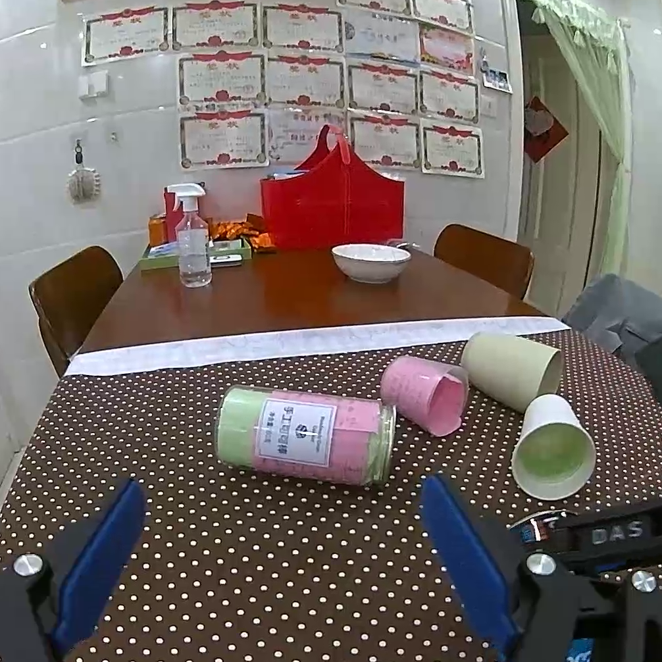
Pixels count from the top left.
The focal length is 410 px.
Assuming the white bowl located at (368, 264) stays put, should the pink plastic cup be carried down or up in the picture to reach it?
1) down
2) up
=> 2) up
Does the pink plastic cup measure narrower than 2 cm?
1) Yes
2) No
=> 2) No
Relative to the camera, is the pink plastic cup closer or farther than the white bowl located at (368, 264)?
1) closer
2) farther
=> 1) closer
